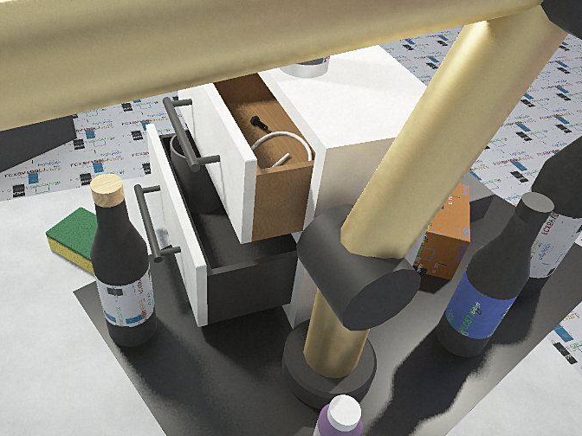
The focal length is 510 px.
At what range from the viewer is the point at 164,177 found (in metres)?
0.65

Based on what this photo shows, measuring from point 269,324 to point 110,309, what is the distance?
20.2 centimetres

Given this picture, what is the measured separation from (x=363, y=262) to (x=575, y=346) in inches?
51.44

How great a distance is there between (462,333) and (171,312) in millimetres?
361

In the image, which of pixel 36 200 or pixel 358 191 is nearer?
pixel 358 191

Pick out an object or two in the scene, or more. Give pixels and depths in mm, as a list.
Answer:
- box (446,237): 693 mm
- bottle (578,183): 607 mm

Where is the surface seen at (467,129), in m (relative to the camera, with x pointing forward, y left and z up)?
(0.379, -0.128, 0.065)

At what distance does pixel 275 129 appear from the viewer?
70.9 centimetres

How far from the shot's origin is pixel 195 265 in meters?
0.54

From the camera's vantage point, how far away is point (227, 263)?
2.269 feet

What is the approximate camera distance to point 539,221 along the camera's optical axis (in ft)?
1.68

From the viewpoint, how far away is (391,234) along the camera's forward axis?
430 millimetres

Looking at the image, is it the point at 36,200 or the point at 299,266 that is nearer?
the point at 299,266

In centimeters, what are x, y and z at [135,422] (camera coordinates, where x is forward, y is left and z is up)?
(53.8, 16.8, -22.2)

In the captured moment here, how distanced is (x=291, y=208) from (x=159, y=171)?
0.764 ft

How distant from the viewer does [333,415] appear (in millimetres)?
479

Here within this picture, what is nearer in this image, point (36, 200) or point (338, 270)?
point (338, 270)

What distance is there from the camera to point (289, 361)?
575 millimetres
